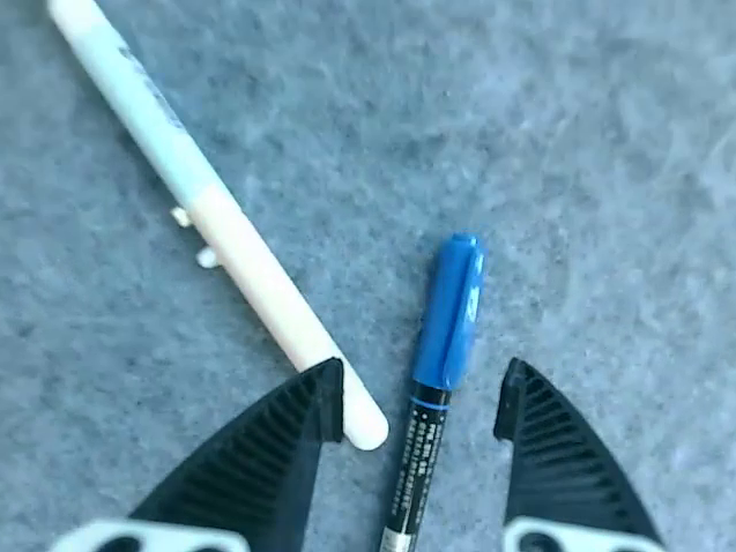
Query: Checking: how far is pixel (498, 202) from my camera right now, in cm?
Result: 14.4
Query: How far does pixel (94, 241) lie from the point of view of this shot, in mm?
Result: 144
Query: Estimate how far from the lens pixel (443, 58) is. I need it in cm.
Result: 14.3
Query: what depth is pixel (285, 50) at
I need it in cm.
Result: 14.3
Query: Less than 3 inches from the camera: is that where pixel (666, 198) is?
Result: No.
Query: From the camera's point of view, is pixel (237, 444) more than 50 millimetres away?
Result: Yes.
